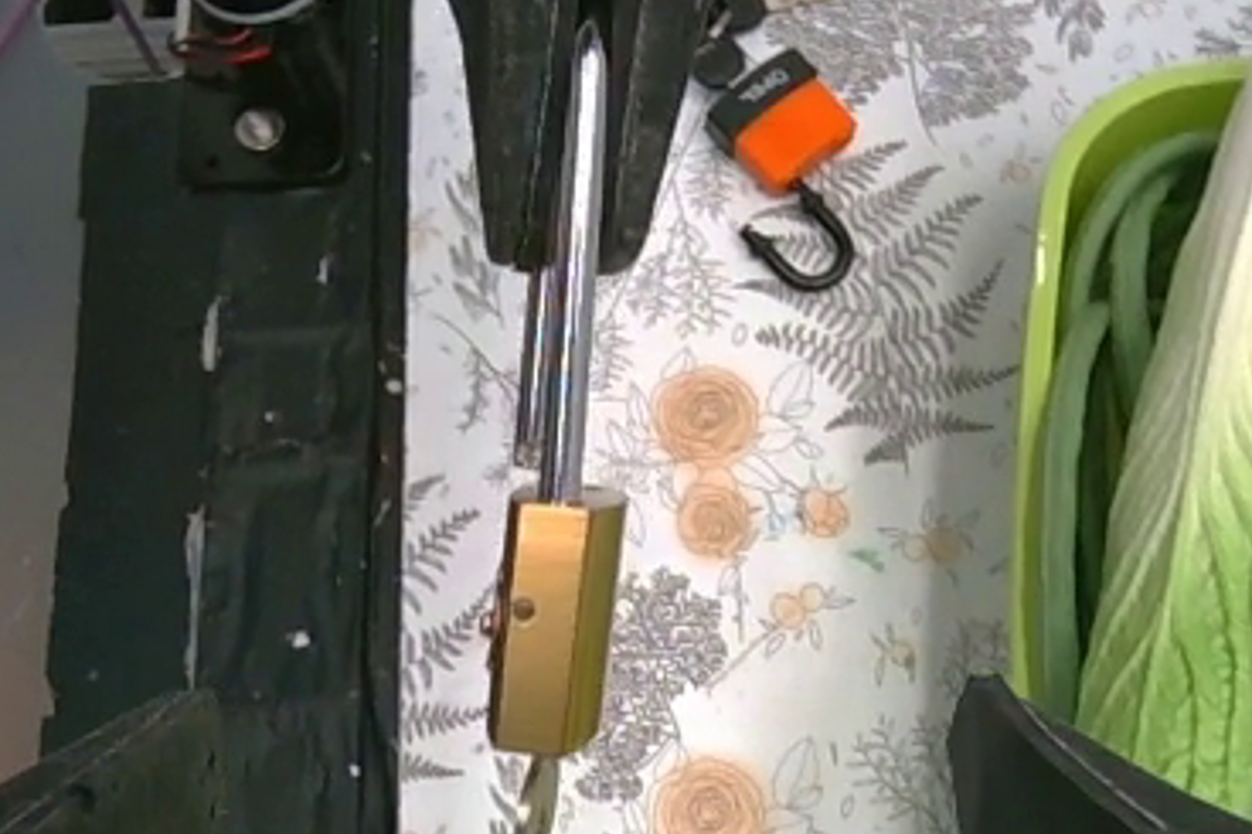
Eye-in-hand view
Operator: What's nearer the camera in this picture, the key at 739,8 or the brass padlock at 549,621?
Robot: brass padlock
